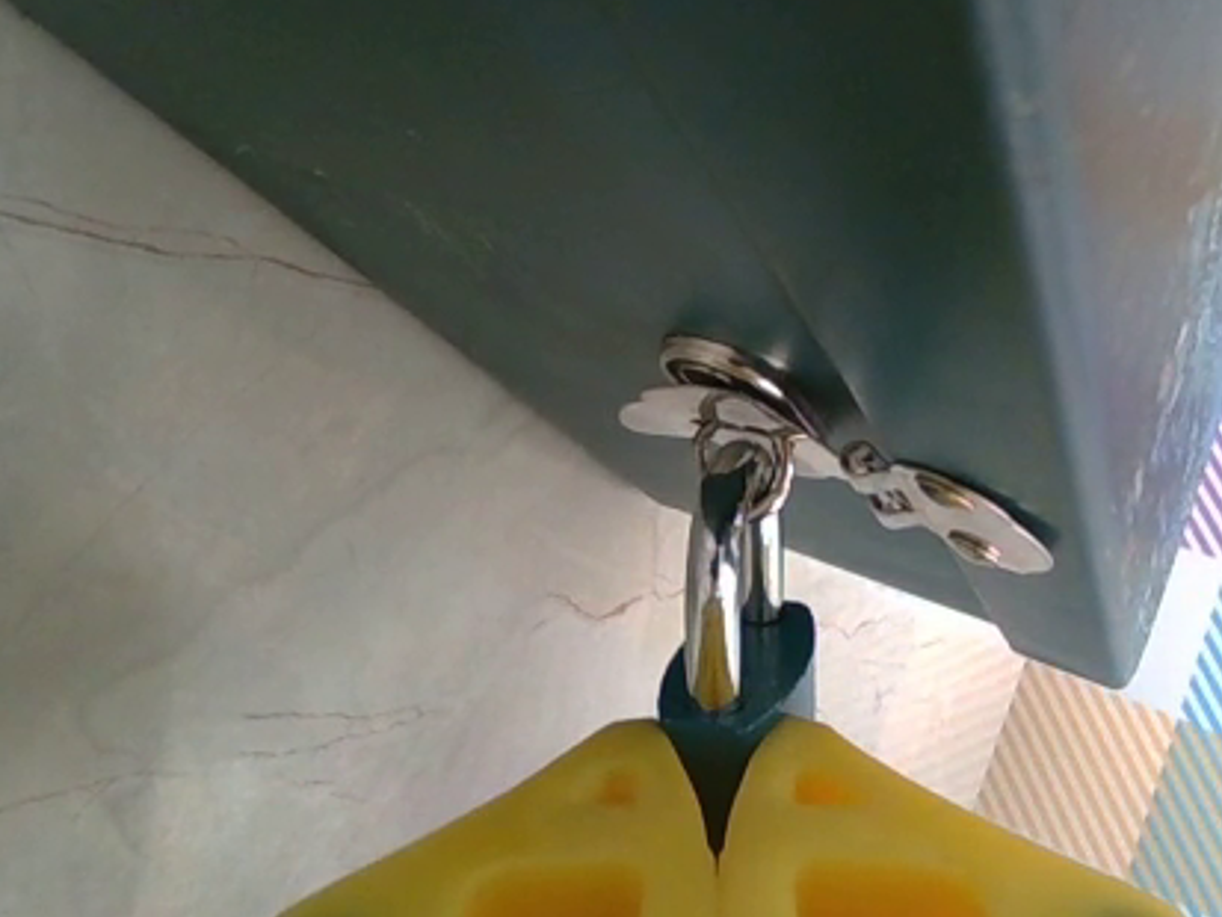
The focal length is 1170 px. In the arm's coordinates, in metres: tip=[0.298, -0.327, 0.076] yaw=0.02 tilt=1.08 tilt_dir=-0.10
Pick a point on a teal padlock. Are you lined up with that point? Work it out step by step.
Teal padlock: pixel (747, 681)
Spot straight below the gripper: (229, 576)
Error right in the picture ≈ 0.004 m
Error up in the picture ≈ 0.008 m, ignoring height (the point only appears below the landing spot because of the viewpoint)
Picture right, in the arm's axes = (cos(yaw), sin(yaw)) = (cos(0.02), sin(0.02)) = (1.000, 0.020)
Picture up, in the arm's axes = (-sin(yaw), cos(yaw)) = (-0.020, 1.000)
Move = error right * picture right + error up * picture up = 0.004 * (1.000, 0.020) + 0.008 * (-0.020, 1.000) = (0.004, 0.008) m
Goal = tip + move = (0.298, -0.327) + (0.004, 0.008) = (0.302, -0.319) m
Length of the move = sqrt(0.004^2 + 0.008^2) = 0.009 m
Lined up (within 0.02 m)? 0.009 < 0.02, so yes
